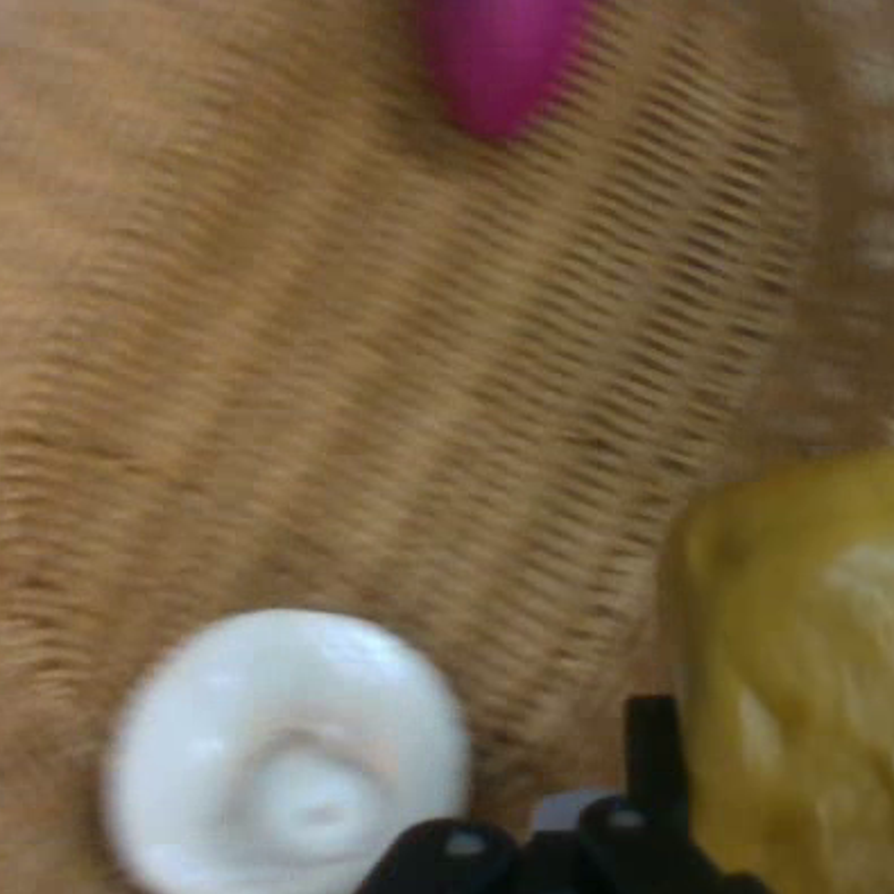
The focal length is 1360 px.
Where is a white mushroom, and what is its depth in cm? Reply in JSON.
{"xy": [290, 738], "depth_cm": 31.4}
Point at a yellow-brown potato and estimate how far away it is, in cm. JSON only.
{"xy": [870, 689], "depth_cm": 14.9}
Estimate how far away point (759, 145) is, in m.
0.37
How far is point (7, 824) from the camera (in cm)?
33.8
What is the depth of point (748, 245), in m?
0.37
